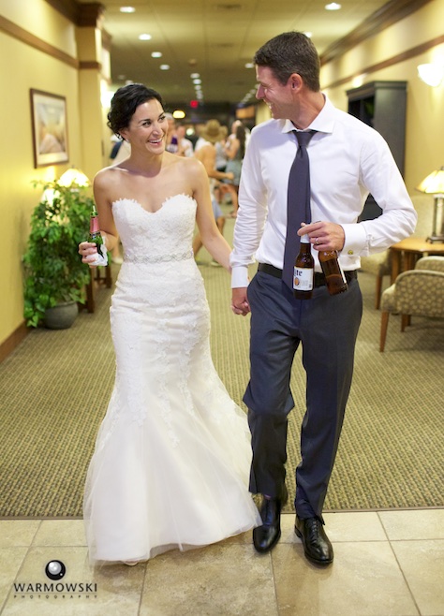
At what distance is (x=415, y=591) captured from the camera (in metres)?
2.58

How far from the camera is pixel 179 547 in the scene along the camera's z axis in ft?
9.16

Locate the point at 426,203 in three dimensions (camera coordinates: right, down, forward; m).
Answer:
(2.01, -1.03, 7.18)

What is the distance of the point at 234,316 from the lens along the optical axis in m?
6.84

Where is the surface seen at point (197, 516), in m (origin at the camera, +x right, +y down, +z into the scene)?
(-0.09, 0.79, 2.77)

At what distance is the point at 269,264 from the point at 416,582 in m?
1.26

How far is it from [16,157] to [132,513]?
14.2 feet

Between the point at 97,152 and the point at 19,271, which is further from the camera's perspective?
the point at 97,152

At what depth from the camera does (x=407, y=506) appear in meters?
3.22

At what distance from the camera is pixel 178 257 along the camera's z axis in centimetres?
302

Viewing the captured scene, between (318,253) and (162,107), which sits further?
(162,107)

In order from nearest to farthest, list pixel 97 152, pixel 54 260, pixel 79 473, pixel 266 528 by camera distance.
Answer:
pixel 266 528, pixel 79 473, pixel 54 260, pixel 97 152

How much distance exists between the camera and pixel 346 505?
3229 millimetres

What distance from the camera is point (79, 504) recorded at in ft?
10.7

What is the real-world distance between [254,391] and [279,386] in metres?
0.10

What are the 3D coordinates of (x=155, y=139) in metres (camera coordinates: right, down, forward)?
(-0.26, -0.67, 2.88)

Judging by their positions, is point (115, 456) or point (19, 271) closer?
point (115, 456)

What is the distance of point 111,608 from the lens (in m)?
2.50

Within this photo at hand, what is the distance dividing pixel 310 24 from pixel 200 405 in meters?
9.92

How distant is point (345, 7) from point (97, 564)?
912 cm

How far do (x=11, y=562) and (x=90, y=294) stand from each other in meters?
4.40

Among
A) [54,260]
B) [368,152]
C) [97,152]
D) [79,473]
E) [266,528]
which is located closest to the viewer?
[368,152]

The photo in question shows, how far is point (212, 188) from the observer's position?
33.1 feet
